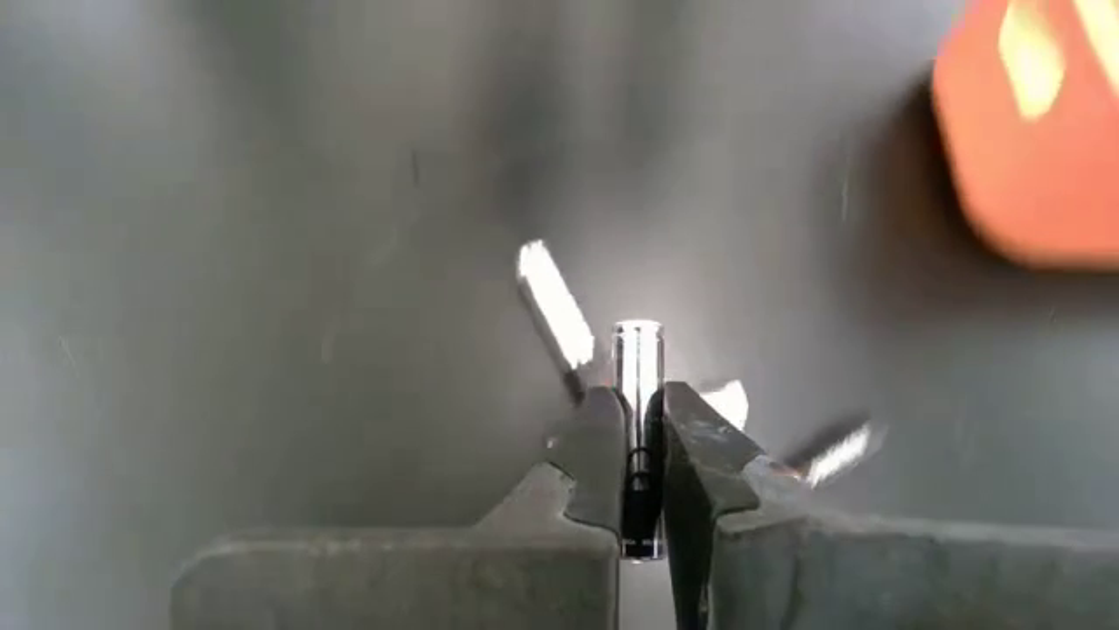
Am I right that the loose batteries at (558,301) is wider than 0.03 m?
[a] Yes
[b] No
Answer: [b] No
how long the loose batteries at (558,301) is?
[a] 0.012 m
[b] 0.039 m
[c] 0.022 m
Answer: [b] 0.039 m
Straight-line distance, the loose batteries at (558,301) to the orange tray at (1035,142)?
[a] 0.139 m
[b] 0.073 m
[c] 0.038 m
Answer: [a] 0.139 m
